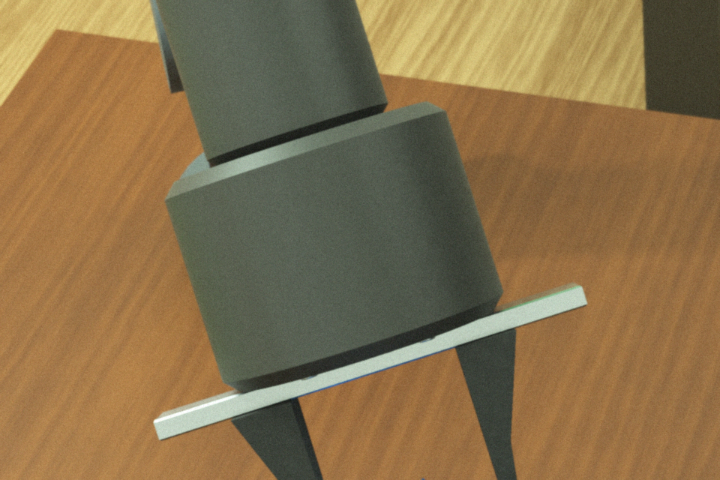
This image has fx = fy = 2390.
The spot at x=160, y=74 appears at a camera distance of 49.4 inches.
When the spot at x=76, y=7 and the spot at x=280, y=72 are compared by camera distance, the farther is the spot at x=76, y=7.
From the spot at x=280, y=72 to the spot at x=646, y=154 it is 21.4 inches.
The actual distance between the spot at x=76, y=7 and the spot at x=167, y=76 is close to 61.7 inches.
The camera is separated from the spot at x=646, y=154 by 45.8 inches.
The spot at x=167, y=76 is at a depth of 41.0 inches.
distance from the spot at x=168, y=64 to the spot at x=160, y=74 is roughly 9.1 inches
